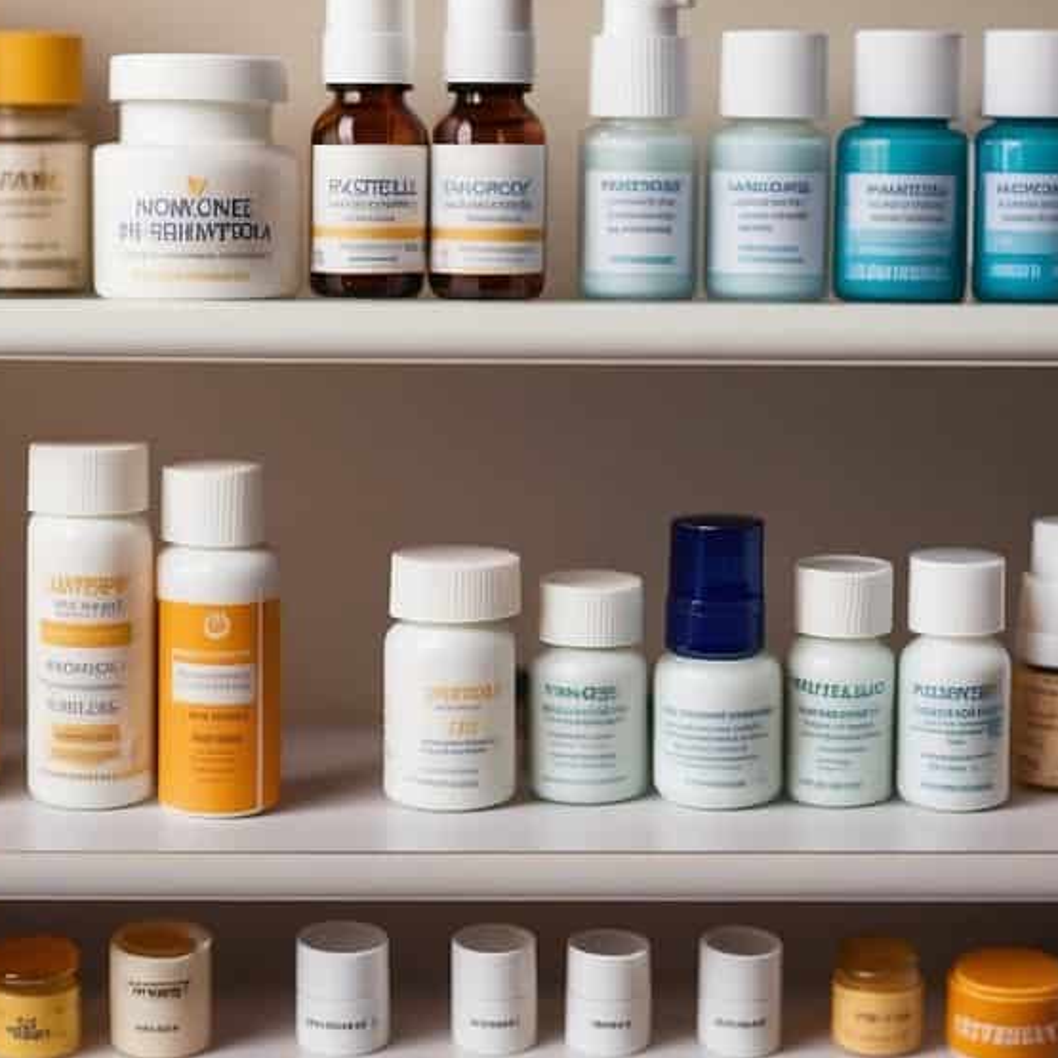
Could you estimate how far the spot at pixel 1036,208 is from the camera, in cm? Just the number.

105.5

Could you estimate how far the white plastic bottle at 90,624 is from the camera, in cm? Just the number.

107.4

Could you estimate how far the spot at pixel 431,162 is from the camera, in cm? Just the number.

106.6

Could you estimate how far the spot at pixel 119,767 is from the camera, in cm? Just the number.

109.2

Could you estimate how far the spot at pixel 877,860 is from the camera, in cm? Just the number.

105.7

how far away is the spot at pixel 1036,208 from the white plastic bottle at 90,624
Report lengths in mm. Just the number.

320

